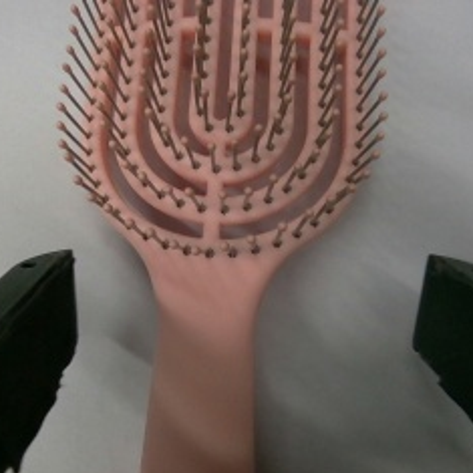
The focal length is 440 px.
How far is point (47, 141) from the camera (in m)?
0.120
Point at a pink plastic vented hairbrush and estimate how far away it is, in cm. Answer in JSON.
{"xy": [222, 115], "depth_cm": 10.4}
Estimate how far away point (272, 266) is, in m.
0.093
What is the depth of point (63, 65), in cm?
12.2
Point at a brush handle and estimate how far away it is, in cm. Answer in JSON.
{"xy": [198, 437], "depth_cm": 8.6}
